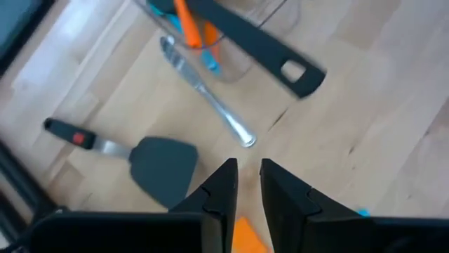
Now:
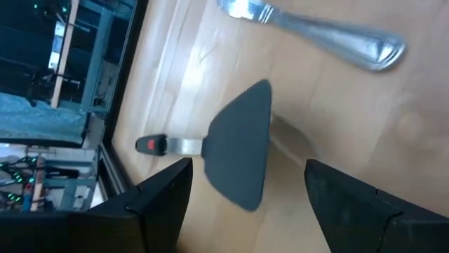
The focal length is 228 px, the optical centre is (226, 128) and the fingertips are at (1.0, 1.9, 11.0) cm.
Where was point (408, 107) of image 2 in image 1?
[251, 165]
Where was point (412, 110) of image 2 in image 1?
[252, 167]
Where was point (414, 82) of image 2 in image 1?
[255, 156]
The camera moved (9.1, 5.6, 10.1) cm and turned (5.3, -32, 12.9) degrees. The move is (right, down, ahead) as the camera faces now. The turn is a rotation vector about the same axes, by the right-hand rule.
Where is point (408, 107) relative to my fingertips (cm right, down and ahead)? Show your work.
In image 1: (251, 165)
Lens distortion: small
Corrected for the turn = (251, 165) rotated by (-5.3, 32, -12.9) degrees = (422, 175)
Disparity in y = 175 - 107 = 68 px
Pixels from centre = 175 - 128 = 47 px
Depth = (focal length * move down - pixels from centre * move ahead) / disparity = (228 * 5.6 - 47 * 10.1) / 68 = (1276.8 - 474.7) / 68 = 802.1 / 68 = 11.8 cm
Right of the camera: about 9.6 cm
Down from the camera: about -1.1 cm
Offset = (right, down, depth) - fingertips = (9.6, -1.1, 11.8) - (1.0, 1.9, 11.0) = (8.6, -3.0, 0.8) cm
Between the fingers? no
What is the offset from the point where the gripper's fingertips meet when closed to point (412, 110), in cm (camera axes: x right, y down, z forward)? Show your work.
In image 1: (252, 167)
Lens distortion: small
Corrected for the turn = (252, 167) rotated by (-5.3, 32, -12.9) degrees = (424, 177)
Disparity in y = 177 - 110 = 67 px
Pixels from centre = 177 - 128 = 49 px
Depth = (focal length * move down - pixels from centre * move ahead) / disparity = (228 * 5.6 - 49 * 10.1) / 67 = (1276.8 - 494.9) / 67 = 781.9 / 67 = 11.7 cm
Right of the camera: about 9.7 cm
Down from the camera: about -0.9 cm
Offset = (right, down, depth) - fingertips = (9.7, -0.9, 11.7) - (1.0, 1.9, 11.0) = (8.7, -2.8, 0.7) cm
Between the fingers? no
